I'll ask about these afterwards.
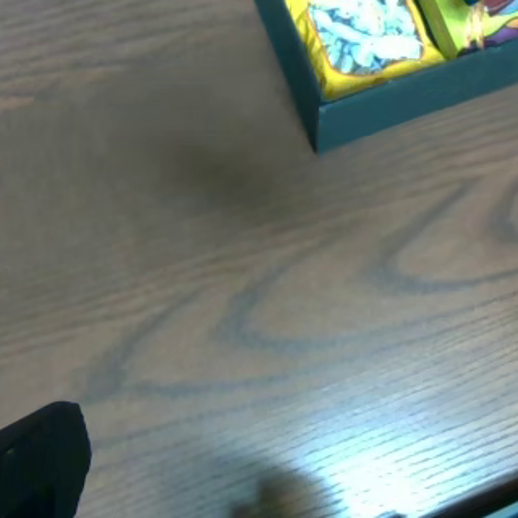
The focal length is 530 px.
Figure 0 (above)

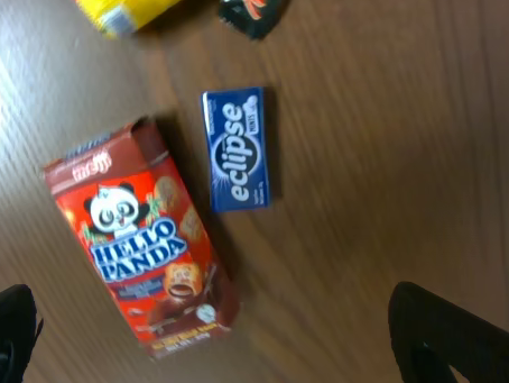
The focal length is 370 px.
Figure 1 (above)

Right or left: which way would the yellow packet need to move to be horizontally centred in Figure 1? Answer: Right
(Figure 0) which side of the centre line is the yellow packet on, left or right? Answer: Right
